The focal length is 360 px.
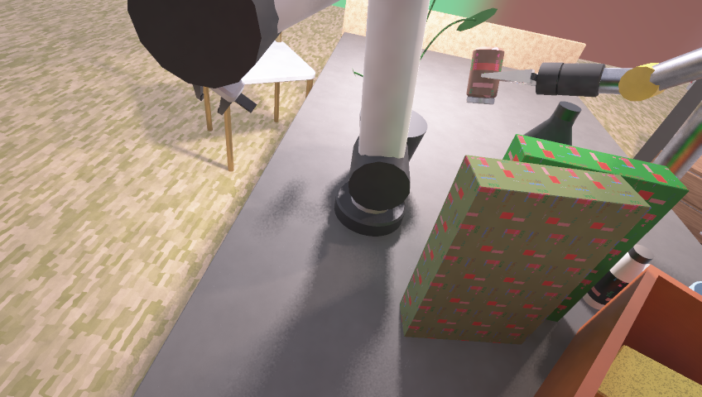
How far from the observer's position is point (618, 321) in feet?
1.33

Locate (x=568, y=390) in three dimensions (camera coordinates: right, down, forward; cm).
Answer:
(22.0, 19.5, 36.4)

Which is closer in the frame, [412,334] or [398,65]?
[398,65]

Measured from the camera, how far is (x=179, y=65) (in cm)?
31.3

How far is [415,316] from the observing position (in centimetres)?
50.0

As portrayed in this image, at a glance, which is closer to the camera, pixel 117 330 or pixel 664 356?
pixel 664 356

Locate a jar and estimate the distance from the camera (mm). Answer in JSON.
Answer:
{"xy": [484, 65], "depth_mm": 825}

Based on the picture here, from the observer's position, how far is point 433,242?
0.46 m

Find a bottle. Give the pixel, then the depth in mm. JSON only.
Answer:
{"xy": [618, 276], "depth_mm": 588}

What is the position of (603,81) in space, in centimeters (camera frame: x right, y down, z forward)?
(49.8, -23.0, 70.7)

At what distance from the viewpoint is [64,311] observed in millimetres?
1095

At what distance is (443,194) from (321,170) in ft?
0.93

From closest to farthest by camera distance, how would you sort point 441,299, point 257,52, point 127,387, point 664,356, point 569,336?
point 257,52 < point 441,299 < point 664,356 < point 569,336 < point 127,387

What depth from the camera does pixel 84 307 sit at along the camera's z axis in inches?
43.89

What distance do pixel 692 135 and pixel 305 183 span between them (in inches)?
26.74

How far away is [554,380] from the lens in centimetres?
46.4

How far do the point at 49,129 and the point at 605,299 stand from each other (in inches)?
89.08

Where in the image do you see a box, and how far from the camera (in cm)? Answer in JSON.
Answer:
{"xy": [513, 248], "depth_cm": 40.9}

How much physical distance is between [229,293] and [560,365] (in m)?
0.49

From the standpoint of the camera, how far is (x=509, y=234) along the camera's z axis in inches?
15.51
